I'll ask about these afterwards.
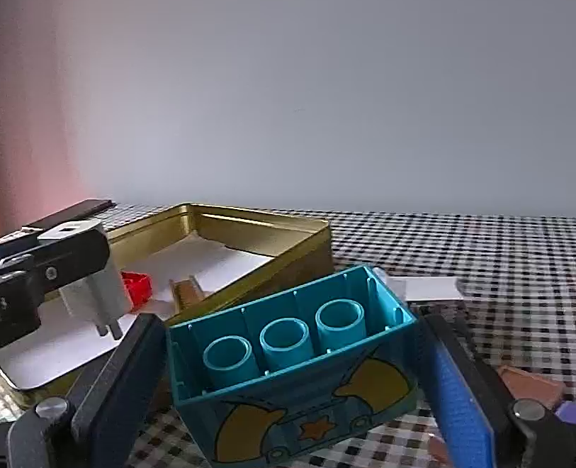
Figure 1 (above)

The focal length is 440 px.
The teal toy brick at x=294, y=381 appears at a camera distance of 4 inches.
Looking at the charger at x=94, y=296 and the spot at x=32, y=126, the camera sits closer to the charger at x=94, y=296.
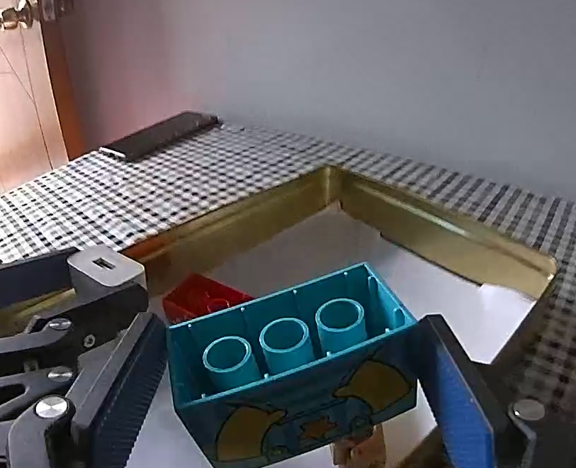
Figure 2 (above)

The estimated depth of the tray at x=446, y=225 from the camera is 10 inches.
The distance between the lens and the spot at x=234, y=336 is 5 inches.
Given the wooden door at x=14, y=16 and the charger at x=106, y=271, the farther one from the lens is the wooden door.
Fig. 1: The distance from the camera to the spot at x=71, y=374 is 7 inches.
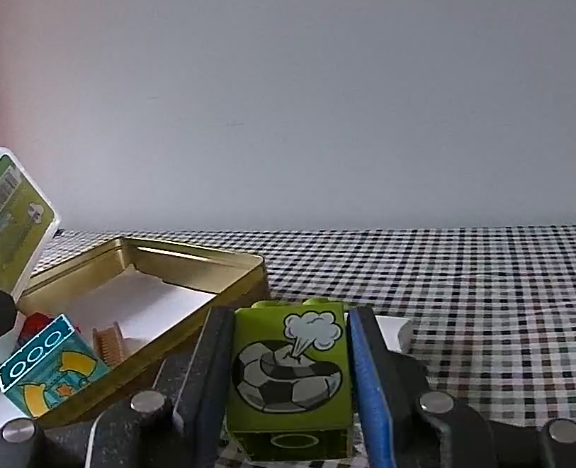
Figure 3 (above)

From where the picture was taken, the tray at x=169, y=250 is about 16 inches away.
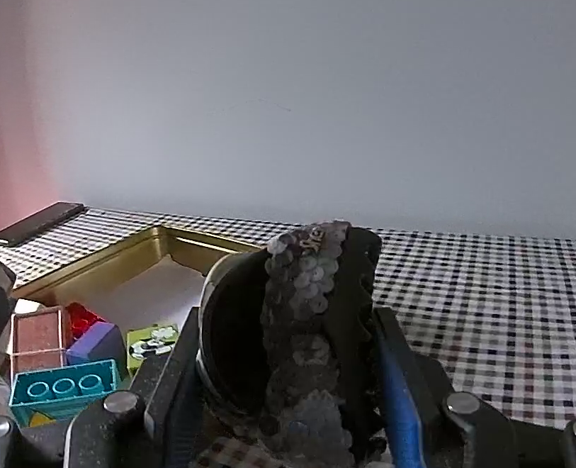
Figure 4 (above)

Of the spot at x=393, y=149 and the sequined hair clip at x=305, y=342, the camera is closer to the sequined hair clip at x=305, y=342.
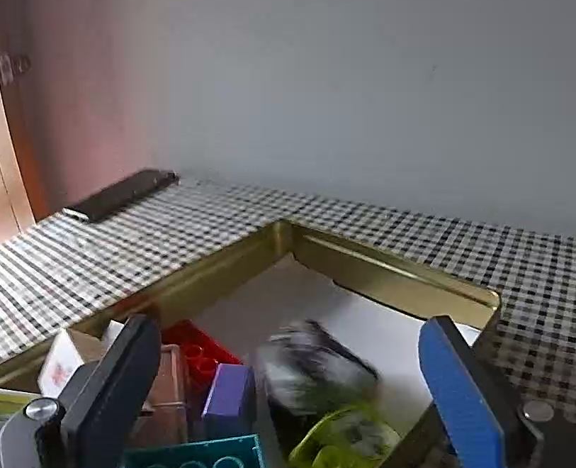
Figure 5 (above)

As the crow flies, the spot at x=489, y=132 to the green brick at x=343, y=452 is 13 inches.
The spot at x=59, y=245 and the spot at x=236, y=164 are 10 inches apart.
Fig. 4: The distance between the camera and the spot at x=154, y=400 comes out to 3 inches.
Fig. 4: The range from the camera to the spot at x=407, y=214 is 19 inches.
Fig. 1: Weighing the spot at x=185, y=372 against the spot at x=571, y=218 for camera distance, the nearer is the spot at x=185, y=372.
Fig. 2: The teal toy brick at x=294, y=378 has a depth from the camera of 4 inches.
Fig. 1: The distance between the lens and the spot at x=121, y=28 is 25 inches.
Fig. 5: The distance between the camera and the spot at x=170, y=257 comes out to 16 inches.
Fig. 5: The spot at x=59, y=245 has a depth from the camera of 17 inches.
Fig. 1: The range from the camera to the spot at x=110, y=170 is 29 inches.
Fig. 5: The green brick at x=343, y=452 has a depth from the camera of 6 inches.
